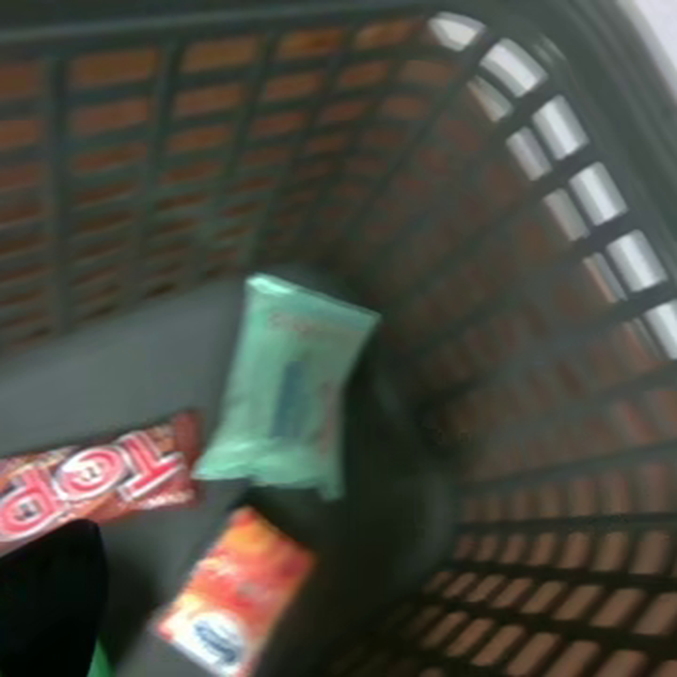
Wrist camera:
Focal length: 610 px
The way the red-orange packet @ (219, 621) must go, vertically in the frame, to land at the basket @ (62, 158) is up.
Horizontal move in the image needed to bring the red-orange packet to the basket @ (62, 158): left.
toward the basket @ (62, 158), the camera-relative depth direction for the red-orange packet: closer
